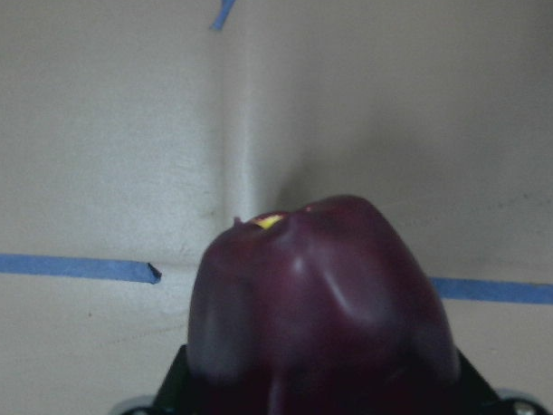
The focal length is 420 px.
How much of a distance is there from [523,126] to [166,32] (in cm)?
13.6

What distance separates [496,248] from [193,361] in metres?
0.125

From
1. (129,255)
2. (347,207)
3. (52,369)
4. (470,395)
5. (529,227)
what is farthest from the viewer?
(52,369)

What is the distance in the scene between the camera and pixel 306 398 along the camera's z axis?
0.365ft

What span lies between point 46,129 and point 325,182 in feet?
0.375

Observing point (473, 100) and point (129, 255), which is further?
point (129, 255)

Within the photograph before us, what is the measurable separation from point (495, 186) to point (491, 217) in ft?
0.042

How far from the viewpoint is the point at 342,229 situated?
128 mm

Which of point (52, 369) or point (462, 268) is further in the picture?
point (52, 369)

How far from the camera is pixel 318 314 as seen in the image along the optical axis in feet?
0.380

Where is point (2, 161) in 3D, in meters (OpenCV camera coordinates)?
(-0.115, -0.019, 0.177)

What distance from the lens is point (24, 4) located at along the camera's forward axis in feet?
0.507

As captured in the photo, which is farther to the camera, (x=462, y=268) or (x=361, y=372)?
(x=462, y=268)

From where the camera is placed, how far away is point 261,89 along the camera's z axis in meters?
0.156

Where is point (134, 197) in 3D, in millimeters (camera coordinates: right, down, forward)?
(-59, -4, 176)

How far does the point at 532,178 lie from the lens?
0.157 meters

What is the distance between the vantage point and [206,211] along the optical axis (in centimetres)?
17.5

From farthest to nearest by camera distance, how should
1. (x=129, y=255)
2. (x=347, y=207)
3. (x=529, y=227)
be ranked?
(x=129, y=255) > (x=529, y=227) > (x=347, y=207)

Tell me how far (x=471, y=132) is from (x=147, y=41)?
125 mm

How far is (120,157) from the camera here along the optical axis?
0.561 ft

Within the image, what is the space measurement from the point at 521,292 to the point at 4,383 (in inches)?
9.98

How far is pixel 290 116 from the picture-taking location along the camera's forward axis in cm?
15.9

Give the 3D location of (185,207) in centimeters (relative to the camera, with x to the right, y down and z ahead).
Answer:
(-3.8, 0.0, 17.5)
